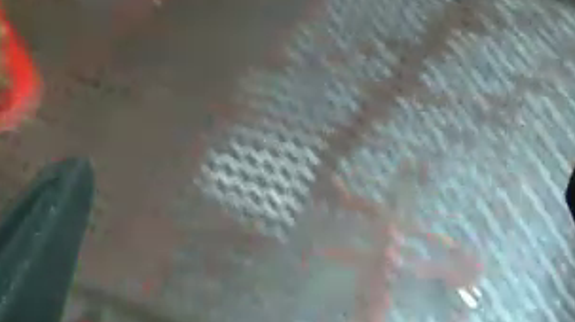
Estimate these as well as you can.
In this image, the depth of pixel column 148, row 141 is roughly 41.4 cm.
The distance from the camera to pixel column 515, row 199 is 40.2 cm.
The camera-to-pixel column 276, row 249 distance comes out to 38.3 cm.
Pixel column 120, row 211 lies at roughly 39.0 cm from the camera.
